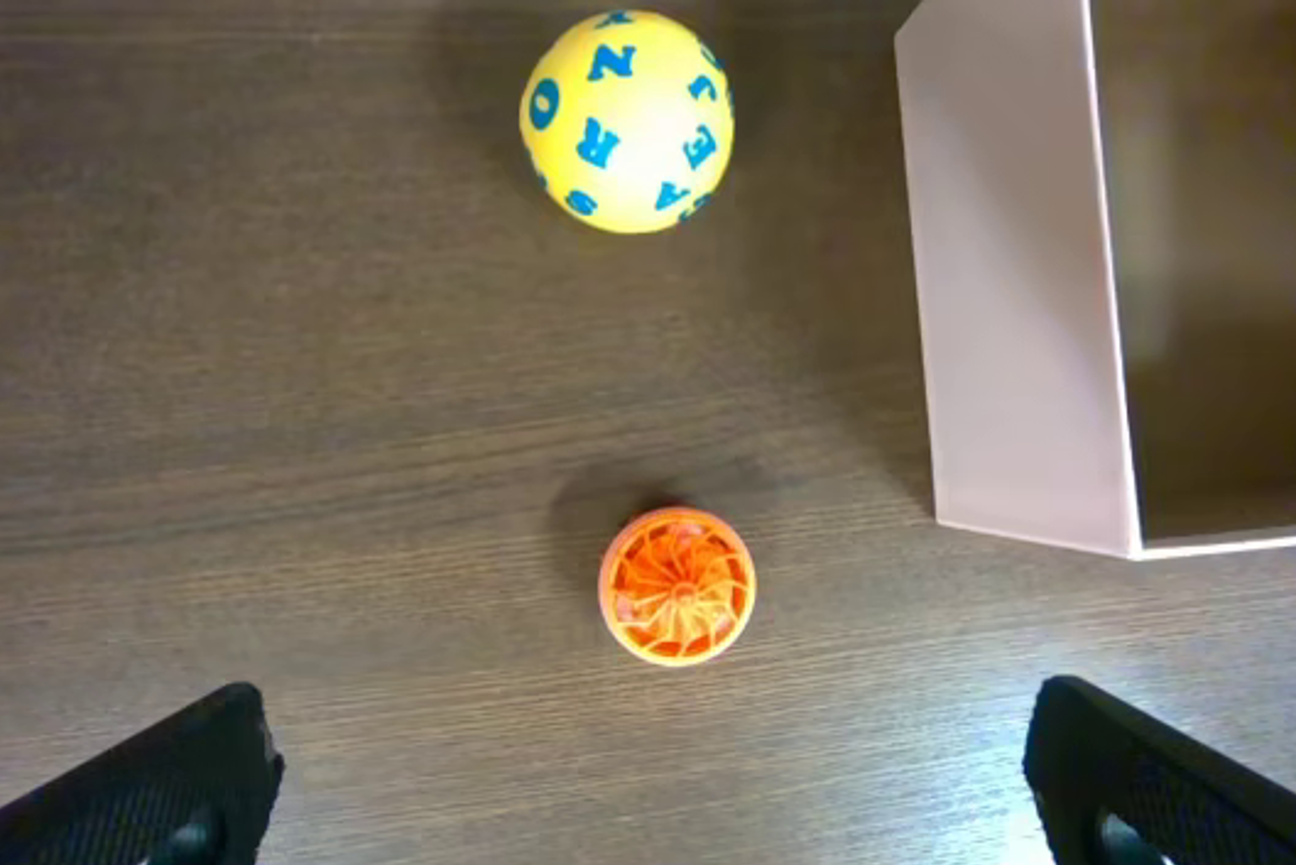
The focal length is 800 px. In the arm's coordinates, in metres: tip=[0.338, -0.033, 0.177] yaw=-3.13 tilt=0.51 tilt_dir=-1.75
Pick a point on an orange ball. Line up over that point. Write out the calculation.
Orange ball: pixel (679, 586)
Spot straight below the gripper: (604, 569)
Error right in the picture ~ 0.024 m
Error up in the picture ~ -0.005 m
Picture right, in the arm's axes = (cos(yaw), sin(yaw)) = (cos(-3.13), sin(-3.13)) = (-1.000, -0.012)
Picture up, in the arm's axes = (-sin(yaw), cos(yaw)) = (0.012, -1.000)
Move = error right * picture right + error up * picture up = 0.024 * (-1.000, -0.012) + (-0.005) * (0.012, -1.000) = (-0.024, 0.005) m
Goal = tip + move = (0.338, -0.033) + (-0.024, 0.005) = (0.314, -0.028) m
Distance to move = sqrt((-0.024)**2 + 0.005**2) = 0.025 m
Lined up before the move (within 0.02 m)? 0.025 >= 0.02, so no
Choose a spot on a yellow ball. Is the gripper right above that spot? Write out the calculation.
Yellow ball: pixel (625, 121)
Spot straight below the gripper: (604, 569)
Error right in the picture ~ 0.003 m
Error up in the picture ~ 0.130 m
Picture right, in the arm's axes = (cos(yaw), sin(yaw)) = (cos(-3.13), sin(-3.13)) = (-1.000, -0.012)
Picture up, in the arm's axes = (-sin(yaw), cos(yaw)) = (0.012, -1.000)
Move = error right * picture right + error up * picture up = 0.003 * (-1.000, -0.012) + 0.130 * (0.012, -1.000) = (-0.001, -0.130) m
Goal = tip + move = (0.338, -0.033) + (-0.001, -0.130) = (0.337, -0.163) m
Distance to move = sqrt((-0.001)**2 + (-0.130)**2) = 0.130 m
Lined up (within 0.02 m)? 0.130 >= 0.02, so no
